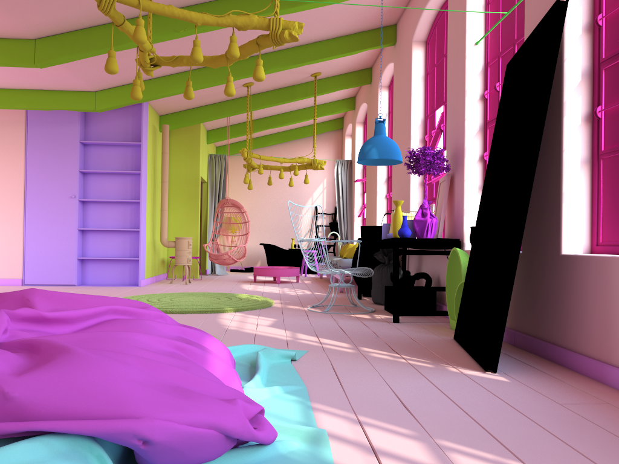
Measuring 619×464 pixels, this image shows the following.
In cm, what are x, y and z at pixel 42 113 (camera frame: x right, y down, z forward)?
(-428, -200, 857)

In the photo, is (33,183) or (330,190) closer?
(33,183)

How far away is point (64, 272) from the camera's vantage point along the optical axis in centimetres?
857

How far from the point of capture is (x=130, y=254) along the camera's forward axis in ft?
29.2

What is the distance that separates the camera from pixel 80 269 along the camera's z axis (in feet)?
28.7

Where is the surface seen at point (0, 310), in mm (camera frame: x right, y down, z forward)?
(-1089, 254, 1891)

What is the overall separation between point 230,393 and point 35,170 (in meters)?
7.97

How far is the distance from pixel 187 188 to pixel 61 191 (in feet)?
9.09

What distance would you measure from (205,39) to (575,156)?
202 inches

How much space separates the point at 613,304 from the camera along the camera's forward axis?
291 cm

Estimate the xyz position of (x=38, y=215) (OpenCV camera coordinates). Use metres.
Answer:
(-4.32, -0.35, 8.55)

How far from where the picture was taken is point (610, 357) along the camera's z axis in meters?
2.92

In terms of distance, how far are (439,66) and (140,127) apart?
16.3 ft

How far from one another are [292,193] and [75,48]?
8.75 meters

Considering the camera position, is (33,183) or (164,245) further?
(164,245)

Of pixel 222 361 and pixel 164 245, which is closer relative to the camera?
pixel 222 361

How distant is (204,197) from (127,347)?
10.6 metres

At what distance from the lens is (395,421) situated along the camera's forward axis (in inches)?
89.1

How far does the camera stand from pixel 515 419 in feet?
7.59

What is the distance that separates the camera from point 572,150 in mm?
3451

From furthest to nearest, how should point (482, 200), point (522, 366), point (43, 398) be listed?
point (482, 200)
point (522, 366)
point (43, 398)

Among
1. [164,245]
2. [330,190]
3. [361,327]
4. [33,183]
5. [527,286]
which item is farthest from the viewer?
[330,190]

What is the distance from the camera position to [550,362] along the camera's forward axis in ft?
11.3
